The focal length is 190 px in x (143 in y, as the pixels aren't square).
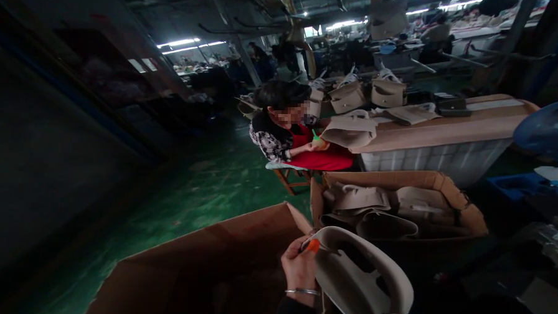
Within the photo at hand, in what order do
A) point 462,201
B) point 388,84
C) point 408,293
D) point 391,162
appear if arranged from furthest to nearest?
point 388,84
point 391,162
point 462,201
point 408,293

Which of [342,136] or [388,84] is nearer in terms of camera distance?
[342,136]

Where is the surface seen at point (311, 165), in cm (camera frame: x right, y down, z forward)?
(17.9, 6.3, 104.3)

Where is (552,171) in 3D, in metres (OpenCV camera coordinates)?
(1.656, 0.107, 0.863)

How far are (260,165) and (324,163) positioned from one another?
100.4 centimetres

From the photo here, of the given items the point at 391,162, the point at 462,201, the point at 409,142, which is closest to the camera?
the point at 462,201

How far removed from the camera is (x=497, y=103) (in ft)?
2.914

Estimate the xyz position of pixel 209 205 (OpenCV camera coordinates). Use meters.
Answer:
(-0.546, 0.528, 1.699)

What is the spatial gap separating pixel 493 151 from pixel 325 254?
3.572 ft

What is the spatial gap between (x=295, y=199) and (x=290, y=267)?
3.478 ft

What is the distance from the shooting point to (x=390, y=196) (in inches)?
37.49

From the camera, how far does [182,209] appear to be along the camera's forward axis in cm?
173.0

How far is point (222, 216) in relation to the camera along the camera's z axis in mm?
1577

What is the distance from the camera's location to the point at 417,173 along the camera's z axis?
2.925 ft

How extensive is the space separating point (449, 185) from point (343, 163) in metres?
0.527

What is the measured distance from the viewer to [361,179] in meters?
1.006

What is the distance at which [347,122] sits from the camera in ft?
2.922

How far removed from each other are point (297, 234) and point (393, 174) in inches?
24.98

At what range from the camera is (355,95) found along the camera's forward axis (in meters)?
1.351

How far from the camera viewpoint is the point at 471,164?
0.873 meters

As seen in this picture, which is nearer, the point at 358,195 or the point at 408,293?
the point at 408,293

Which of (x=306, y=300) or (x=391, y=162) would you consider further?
(x=391, y=162)

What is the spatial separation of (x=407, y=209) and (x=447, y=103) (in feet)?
3.031
